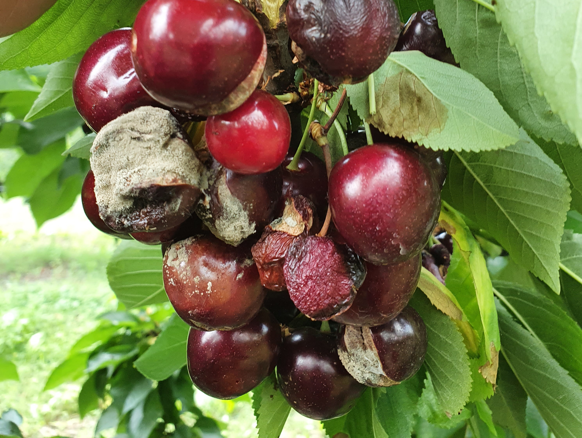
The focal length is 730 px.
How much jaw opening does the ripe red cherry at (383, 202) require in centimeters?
Around 2.4 centimetres, I'd say.
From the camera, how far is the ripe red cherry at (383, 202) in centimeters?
Its depth is about 14.4 centimetres.
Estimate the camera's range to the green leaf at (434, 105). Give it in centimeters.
Roughly 15.5 centimetres from the viewpoint.
